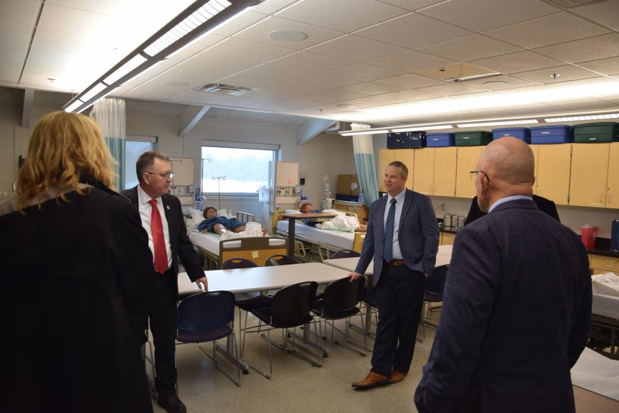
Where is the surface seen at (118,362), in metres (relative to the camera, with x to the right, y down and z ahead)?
(-0.63, 0.51, 1.48)

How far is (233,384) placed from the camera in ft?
12.8

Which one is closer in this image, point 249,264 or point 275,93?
point 249,264

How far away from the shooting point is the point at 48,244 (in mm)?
1394

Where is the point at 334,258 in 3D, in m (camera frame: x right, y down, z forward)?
(0.32, 0.65, 5.69)

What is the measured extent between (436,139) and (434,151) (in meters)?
0.28

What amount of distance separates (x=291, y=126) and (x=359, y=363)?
866 centimetres

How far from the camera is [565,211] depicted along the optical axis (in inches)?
314

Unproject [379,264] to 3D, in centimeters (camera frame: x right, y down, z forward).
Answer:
(60, 49, 386)

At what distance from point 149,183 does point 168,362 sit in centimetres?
132

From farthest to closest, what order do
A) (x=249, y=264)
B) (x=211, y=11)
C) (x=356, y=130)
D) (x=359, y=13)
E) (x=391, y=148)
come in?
(x=391, y=148) > (x=356, y=130) > (x=249, y=264) > (x=359, y=13) > (x=211, y=11)

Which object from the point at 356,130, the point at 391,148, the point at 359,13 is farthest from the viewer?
the point at 391,148

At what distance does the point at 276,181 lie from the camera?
393 inches

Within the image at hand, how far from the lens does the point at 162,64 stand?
5219 millimetres

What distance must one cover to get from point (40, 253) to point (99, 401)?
1.66ft

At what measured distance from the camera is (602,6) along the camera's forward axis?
3.12 meters

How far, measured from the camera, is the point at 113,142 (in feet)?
24.5

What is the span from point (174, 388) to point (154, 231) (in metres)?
1.22

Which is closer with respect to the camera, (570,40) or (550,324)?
(550,324)

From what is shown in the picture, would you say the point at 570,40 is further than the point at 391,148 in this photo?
No

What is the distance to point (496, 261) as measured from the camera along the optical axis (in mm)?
1469

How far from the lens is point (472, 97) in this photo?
262 inches

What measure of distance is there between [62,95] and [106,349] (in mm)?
8846
